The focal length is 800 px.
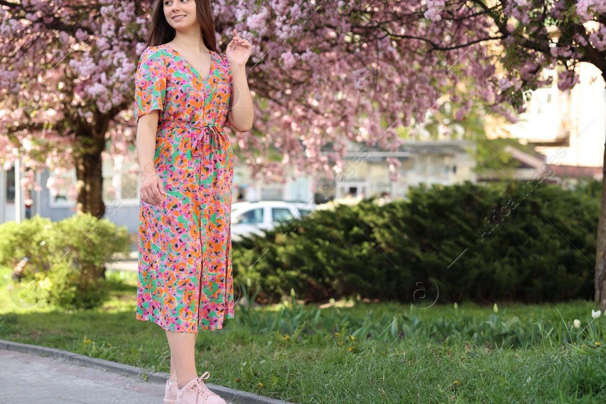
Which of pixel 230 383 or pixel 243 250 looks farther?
pixel 243 250

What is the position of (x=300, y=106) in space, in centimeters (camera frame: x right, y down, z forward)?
(-3, -136, 1139)

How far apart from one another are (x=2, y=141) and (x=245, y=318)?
6.83 meters

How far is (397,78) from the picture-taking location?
34.5 ft

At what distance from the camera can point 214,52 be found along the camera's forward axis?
15.5 ft

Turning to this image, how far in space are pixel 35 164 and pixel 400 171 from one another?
6.31 m

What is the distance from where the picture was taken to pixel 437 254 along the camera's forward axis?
32.1ft

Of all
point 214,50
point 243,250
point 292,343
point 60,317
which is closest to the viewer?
point 214,50

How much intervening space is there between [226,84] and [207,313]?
1.29m

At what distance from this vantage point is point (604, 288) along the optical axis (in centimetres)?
731

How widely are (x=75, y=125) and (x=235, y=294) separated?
173 inches

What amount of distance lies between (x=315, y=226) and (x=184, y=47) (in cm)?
650

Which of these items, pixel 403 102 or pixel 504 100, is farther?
pixel 403 102

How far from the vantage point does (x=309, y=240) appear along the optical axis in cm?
1080

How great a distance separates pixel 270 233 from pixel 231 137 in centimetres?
215

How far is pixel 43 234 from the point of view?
10.4 meters

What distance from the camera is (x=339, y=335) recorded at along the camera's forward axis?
20.5 feet

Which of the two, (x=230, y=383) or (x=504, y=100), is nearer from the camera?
(x=230, y=383)

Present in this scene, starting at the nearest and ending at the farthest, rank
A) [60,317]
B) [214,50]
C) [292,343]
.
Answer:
[214,50] → [292,343] → [60,317]

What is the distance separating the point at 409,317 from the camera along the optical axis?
6854 mm

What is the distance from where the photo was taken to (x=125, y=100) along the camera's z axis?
416 inches

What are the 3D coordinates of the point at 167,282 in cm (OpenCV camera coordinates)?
(-73, 43, 433)

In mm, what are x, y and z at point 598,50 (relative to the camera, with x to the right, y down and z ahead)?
(2644, -1357, 7122)
